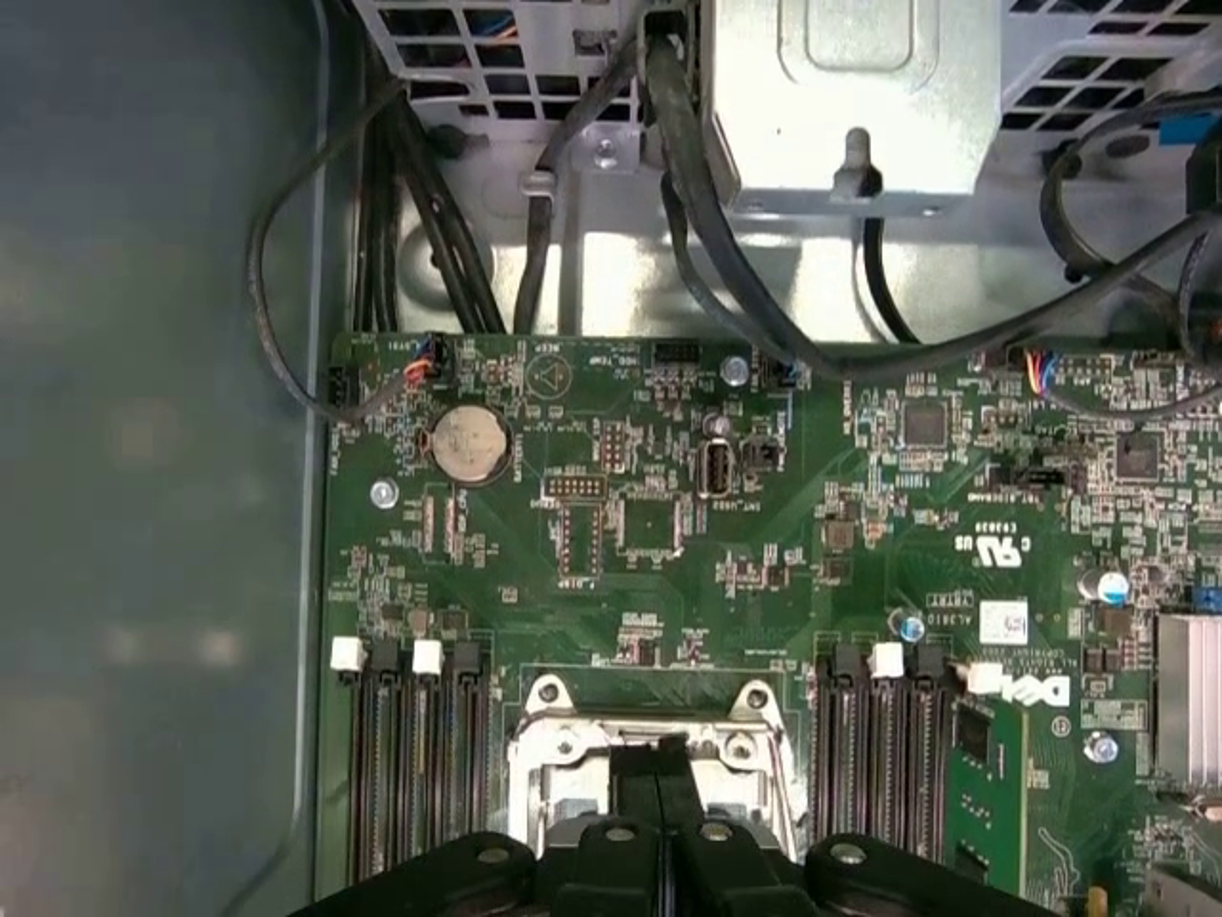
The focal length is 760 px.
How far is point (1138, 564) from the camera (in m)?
0.203
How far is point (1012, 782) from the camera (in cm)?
17.3
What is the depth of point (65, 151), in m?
0.112
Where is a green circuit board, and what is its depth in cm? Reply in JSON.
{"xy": [659, 524], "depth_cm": 20.5}
